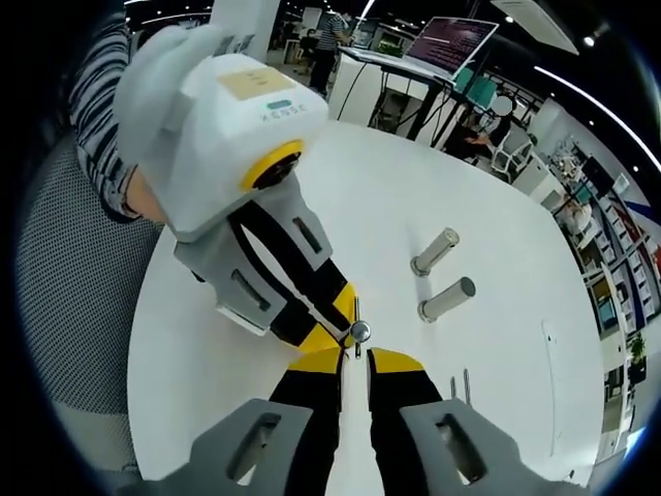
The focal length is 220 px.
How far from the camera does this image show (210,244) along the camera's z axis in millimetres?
91

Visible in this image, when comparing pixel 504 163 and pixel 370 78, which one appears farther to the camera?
pixel 504 163

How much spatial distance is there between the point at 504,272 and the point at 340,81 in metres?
1.868

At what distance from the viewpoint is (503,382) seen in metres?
0.179

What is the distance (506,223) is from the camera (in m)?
0.378

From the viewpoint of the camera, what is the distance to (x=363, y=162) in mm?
331

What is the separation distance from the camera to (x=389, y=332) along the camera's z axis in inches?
7.46

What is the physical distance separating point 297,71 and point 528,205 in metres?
4.245

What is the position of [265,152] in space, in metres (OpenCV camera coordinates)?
(-0.022, -0.029, 0.056)

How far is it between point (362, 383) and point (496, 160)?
2.546 metres

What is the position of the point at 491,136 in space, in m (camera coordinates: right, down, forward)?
(1.463, -1.147, 1.571)

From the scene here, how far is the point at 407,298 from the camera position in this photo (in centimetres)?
21.4

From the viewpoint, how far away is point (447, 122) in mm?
1353

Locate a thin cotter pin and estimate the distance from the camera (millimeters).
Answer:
(356,311), 143 millimeters

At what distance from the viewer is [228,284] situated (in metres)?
0.096

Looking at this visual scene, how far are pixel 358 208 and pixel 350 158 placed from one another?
11.4 cm

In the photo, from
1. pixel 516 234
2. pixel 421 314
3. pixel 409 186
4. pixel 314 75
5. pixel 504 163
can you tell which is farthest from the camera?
pixel 314 75

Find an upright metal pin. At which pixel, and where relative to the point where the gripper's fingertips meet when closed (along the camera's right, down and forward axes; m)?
(360,331), offset (0.006, -0.016, -0.005)

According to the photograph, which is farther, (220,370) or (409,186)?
(409,186)
